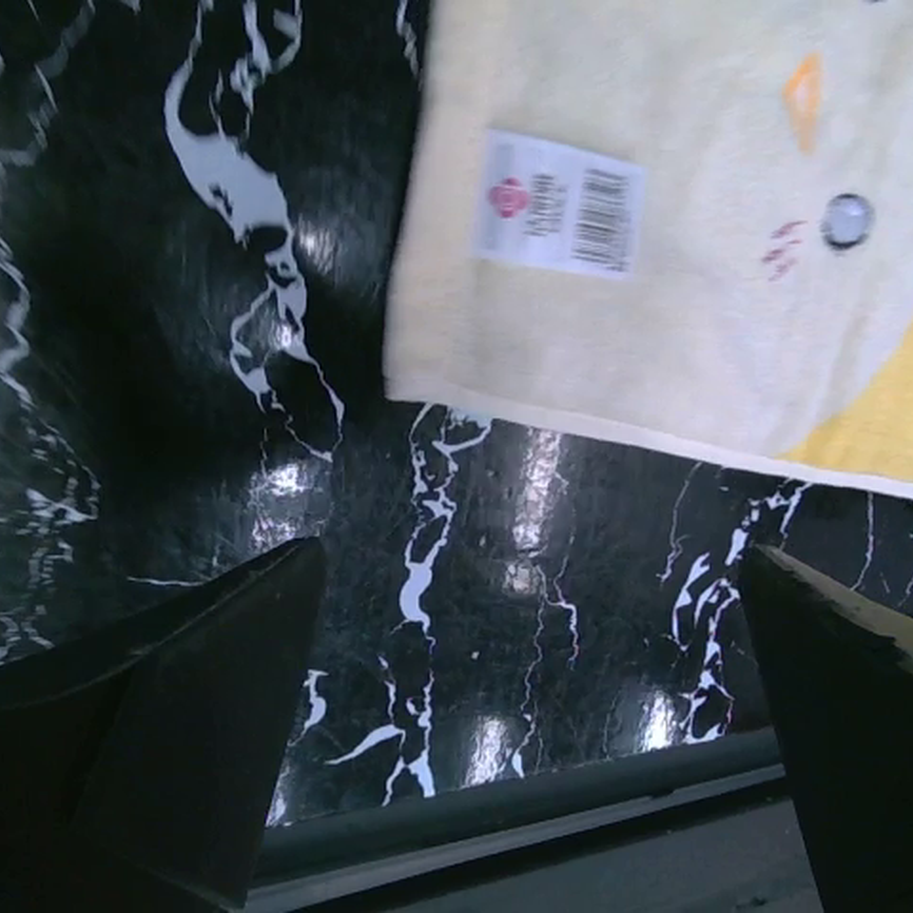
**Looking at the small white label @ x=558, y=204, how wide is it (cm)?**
3 centimetres.

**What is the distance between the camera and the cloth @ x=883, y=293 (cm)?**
26 centimetres.

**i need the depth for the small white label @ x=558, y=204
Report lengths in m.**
0.20 metres.

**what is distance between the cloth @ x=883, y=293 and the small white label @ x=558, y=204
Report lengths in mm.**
132 millimetres.

